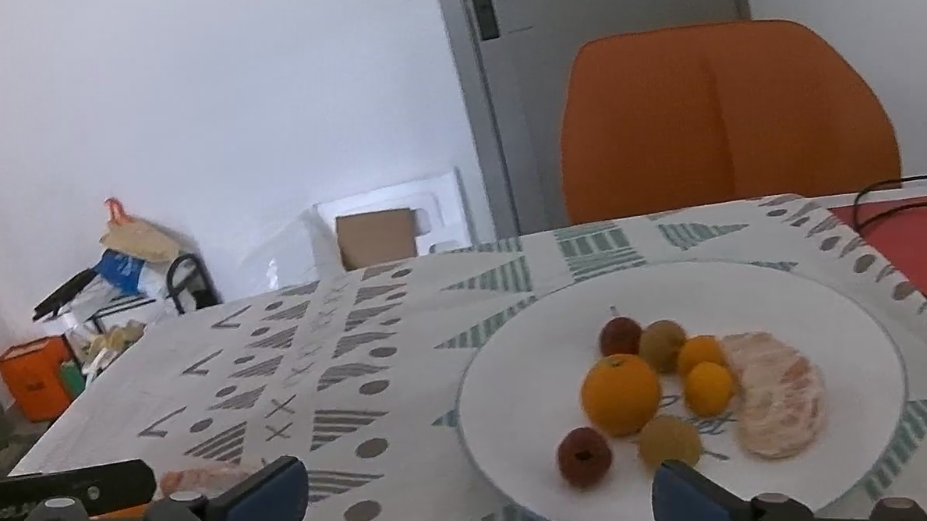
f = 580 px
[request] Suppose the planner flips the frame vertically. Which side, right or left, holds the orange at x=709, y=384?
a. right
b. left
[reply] a.
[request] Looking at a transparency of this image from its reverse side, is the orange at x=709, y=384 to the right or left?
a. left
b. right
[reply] a.
